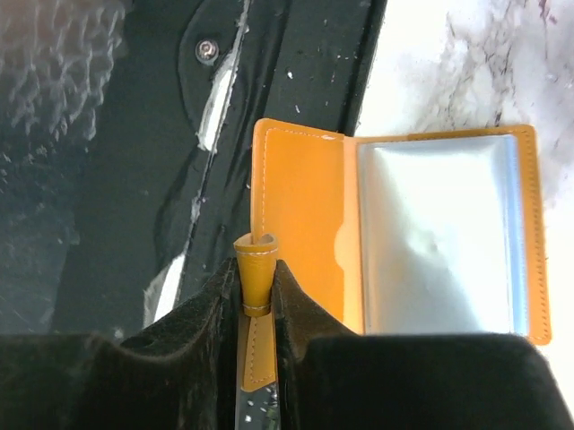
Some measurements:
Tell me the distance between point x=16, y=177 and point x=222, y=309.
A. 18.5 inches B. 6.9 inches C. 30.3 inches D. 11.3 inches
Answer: B
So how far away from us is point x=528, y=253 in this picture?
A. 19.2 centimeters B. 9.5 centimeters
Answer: A
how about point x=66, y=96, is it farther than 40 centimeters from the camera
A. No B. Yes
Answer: A
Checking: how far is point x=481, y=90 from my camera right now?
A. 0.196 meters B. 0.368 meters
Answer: A
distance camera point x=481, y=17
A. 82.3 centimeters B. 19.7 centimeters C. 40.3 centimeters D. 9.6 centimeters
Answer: B
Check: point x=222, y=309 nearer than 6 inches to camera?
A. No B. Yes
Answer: B
